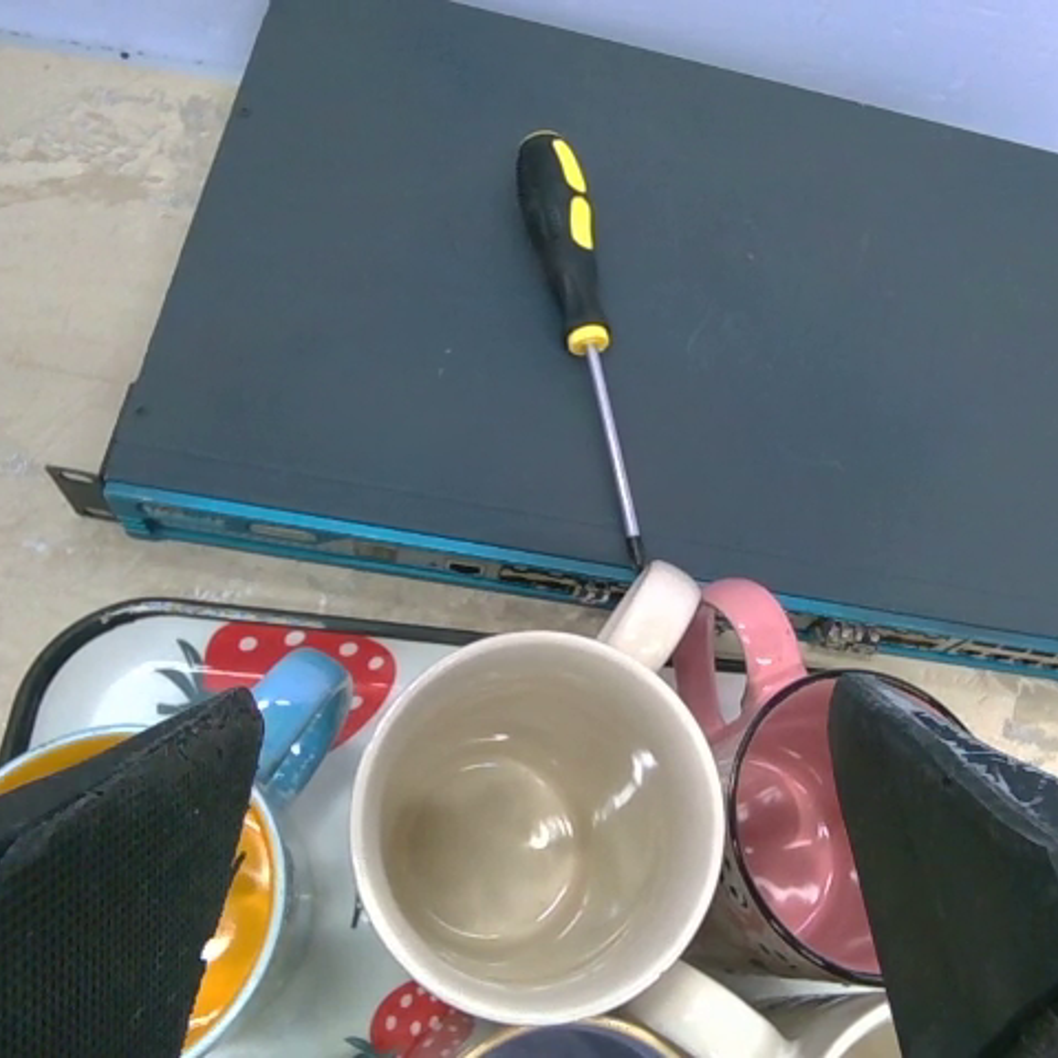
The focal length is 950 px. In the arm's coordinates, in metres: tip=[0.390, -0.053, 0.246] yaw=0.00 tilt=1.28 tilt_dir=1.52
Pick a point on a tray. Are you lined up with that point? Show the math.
Tray: pixel (148, 655)
Where the gripper would land, going straight down: (453, 865)
Gap right in the picture ≈ -0.119 m
Gap up in the picture ≈ 0.071 m
Picture right, in the arm's axes = (cos(yaw), sin(yaw)) = (cos(0.00), sin(0.00)) = (1.000, 0.000)
Picture up, in the arm's axes = (-sin(yaw), cos(yaw)) = (0.000, 1.000)
Move = gap right · picture right + gap up · picture up = -0.119 · (1.000, 0.000) + 0.071 · (0.000, 1.000) = (-0.119, 0.071) m
Goal = tip + move = (0.390, -0.053) + (-0.119, 0.071) = (0.271, 0.018) m
Distance to move = √((-0.119)² + 0.071²) = 0.139 m
Lined up (within 0.02 m)? 0.139 ≥ 0.02, so no
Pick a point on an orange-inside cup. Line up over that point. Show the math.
Orange-inside cup: pixel (239, 948)
Where the gripper would land, going straight down: (453, 865)
Gap right in the picture ≈ -0.057 m
Gap up in the picture ≈ -0.032 m
Picture right, in the arm's axes = (cos(yaw), sin(yaw)) = (cos(0.00), sin(0.00)) = (1.000, 0.000)
Picture up, in the arm's axes = (-sin(yaw), cos(yaw)) = (0.000, 1.000)
Move = gap right · picture right + gap up · picture up = -0.057 · (1.000, 0.000) + (-0.032) · (0.000, 1.000) = (-0.057, -0.032) m
Goal = tip + move = (0.390, -0.053) + (-0.057, -0.032) = (0.333, -0.085) m
Distance to move = √((-0.057)² + (-0.032)²) = 0.065 m
Lined up already (within 0.02 m)? 0.065 ≥ 0.02, so no
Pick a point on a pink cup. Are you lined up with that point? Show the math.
Pink cup: pixel (790, 871)
Where the gripper would land, going straight down: (453, 865)
Gap right in the picture ≈ 0.131 m
Gap up in the picture ≈ 0.002 m
Picture right, in the arm's axes = (cos(yaw), sin(yaw)) = (cos(0.00), sin(0.00)) = (1.000, 0.000)
Picture up, in the arm's axes = (-sin(yaw), cos(yaw)) = (0.000, 1.000)
Move = gap right · picture right + gap up · picture up = 0.131 · (1.000, 0.000) + 0.002 · (0.000, 1.000) = (0.131, 0.002) m
Goal = tip + move = (0.390, -0.053) + (0.131, 0.002) = (0.521, -0.051) m
Distance to move = √(0.131² + 0.002²) = 0.131 m
Lined up (within 0.02 m)? 0.131 ≥ 0.02, so no
